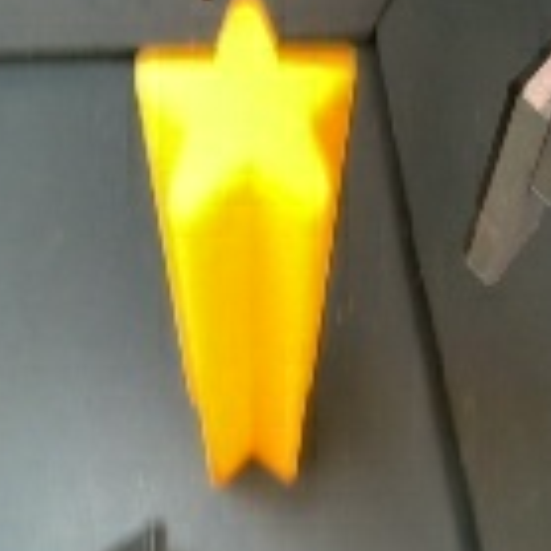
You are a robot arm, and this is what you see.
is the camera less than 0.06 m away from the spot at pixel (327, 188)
no

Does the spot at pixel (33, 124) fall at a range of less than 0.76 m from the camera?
yes

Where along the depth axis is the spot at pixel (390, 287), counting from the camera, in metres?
0.301 m

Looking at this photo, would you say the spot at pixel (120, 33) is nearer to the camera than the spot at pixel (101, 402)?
no

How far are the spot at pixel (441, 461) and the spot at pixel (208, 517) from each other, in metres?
0.100 m

